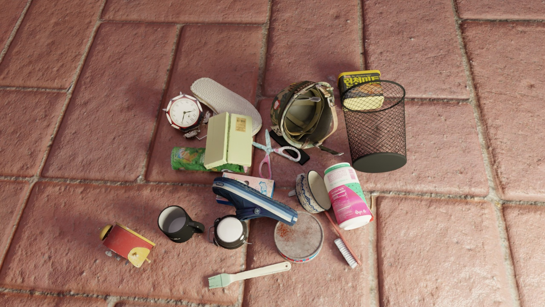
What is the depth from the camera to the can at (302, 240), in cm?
103.2
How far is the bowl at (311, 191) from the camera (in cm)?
105.6
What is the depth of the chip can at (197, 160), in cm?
114.3
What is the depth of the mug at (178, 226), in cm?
104.5
